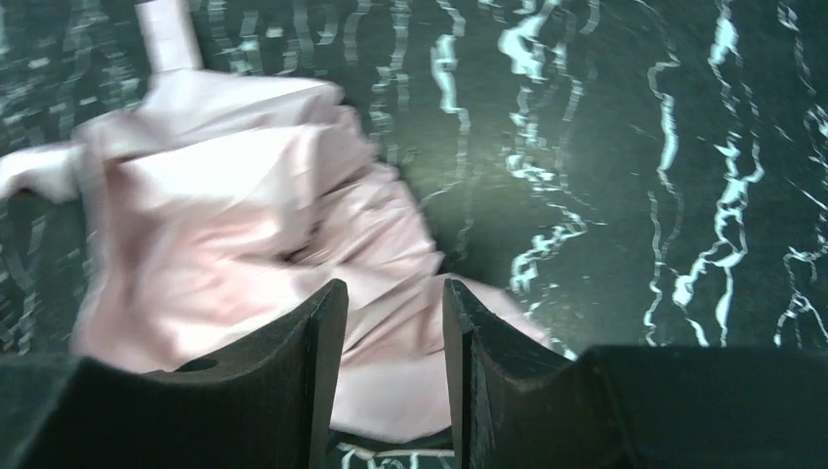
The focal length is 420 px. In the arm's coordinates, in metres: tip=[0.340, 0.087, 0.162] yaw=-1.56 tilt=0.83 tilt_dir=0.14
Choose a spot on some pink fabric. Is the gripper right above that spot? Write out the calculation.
Pink fabric: pixel (248, 205)
Going straight down, the gripper lands at: (418, 264)
Error right in the image ≈ -0.064 m
Error up in the image ≈ 0.031 m
Image right, in the arm's axes = (cos(yaw), sin(yaw)) = (cos(-1.56), sin(-1.56)) = (0.011, -1.000)
Image up, in the arm's axes = (-sin(yaw), cos(yaw)) = (1.000, 0.011)
Move = error right × image right + error up × image up = -0.064 × (0.011, -1.000) + 0.031 × (1.000, 0.011) = (0.030, 0.064) m
Goal = tip + move = (0.340, 0.087) + (0.030, 0.064) = (0.370, 0.151) m
Length of the move = √(0.030² + 0.064²) = 0.071 m
Lined up (within 0.02 m)? 0.071 ≥ 0.02, so no
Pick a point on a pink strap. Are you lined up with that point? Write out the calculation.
Pink strap: pixel (159, 41)
Going straight down, the gripper lands at: (418, 264)
Error right in the image ≈ -0.196 m
Error up in the image ≈ 0.155 m
Image right, in the arm's axes = (cos(yaw), sin(yaw)) = (cos(-1.56), sin(-1.56)) = (0.011, -1.000)
Image up, in the arm's axes = (-sin(yaw), cos(yaw)) = (1.000, 0.011)
Move = error right × image right + error up × image up = -0.196 × (0.011, -1.000) + 0.155 × (1.000, 0.011) = (0.153, 0.198) m
Goal = tip + move = (0.340, 0.087) + (0.153, 0.198) = (0.493, 0.285) m
Length of the move = √(0.153² + 0.198²) = 0.250 m
Lined up (within 0.02 m)? 0.250 ≥ 0.02, so no
